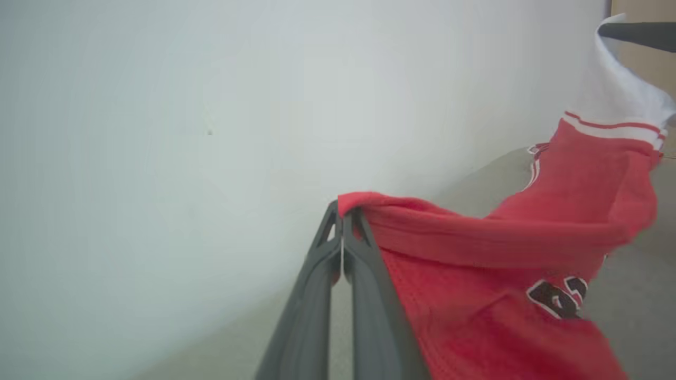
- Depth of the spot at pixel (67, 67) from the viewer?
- 29.4 centimeters.
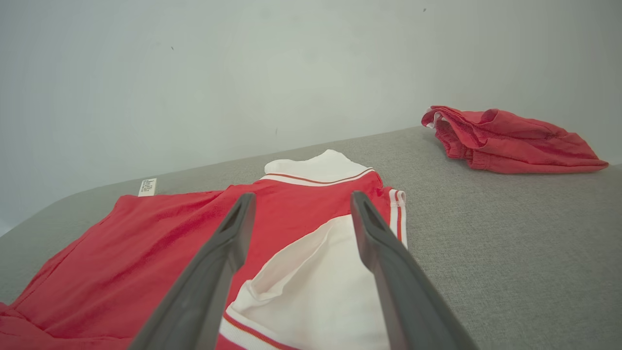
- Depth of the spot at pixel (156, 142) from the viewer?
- 67.0 centimeters.
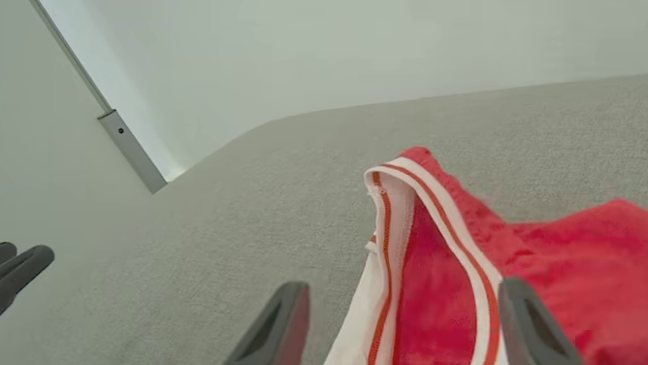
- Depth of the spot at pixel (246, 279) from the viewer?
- 33.6 centimeters.
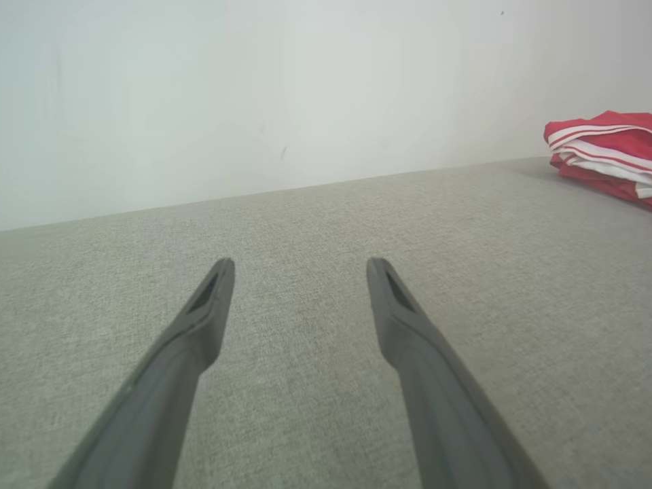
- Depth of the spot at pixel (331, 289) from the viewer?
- 20.2 centimeters.
